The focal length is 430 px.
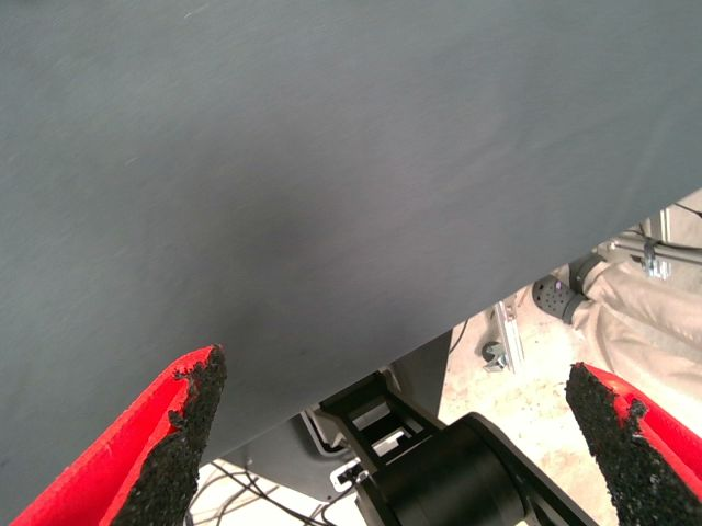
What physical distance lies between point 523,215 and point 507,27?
8.4 cm

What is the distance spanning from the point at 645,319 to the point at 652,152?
3.905ft

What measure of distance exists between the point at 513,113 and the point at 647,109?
0.294 ft

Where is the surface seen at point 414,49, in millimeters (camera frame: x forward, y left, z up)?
(168, -22, 86)

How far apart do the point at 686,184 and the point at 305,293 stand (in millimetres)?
235

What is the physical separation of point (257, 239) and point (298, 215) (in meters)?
0.019

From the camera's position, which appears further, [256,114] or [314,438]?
[314,438]

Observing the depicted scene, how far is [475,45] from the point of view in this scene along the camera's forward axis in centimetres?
17.8

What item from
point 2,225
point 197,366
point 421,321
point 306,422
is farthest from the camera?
point 306,422

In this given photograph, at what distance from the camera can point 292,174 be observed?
0.529 ft

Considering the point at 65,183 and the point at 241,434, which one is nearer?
the point at 65,183

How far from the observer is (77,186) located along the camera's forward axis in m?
0.136

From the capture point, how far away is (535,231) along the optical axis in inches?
8.44

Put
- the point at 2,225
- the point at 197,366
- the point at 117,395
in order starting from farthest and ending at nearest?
1. the point at 117,395
2. the point at 2,225
3. the point at 197,366

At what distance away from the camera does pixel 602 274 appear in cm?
124.6

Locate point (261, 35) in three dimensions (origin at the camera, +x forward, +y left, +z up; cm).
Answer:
(14.6, 3.3, 8.0)

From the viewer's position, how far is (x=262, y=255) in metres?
0.164

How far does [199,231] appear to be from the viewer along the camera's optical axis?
0.153 metres

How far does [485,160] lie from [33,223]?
0.573ft

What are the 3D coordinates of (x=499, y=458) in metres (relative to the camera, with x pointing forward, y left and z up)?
(0.435, -0.145, -0.196)

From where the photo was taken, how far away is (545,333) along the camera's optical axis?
138.7 cm

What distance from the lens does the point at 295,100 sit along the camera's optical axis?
0.156m

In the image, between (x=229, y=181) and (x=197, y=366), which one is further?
(x=229, y=181)
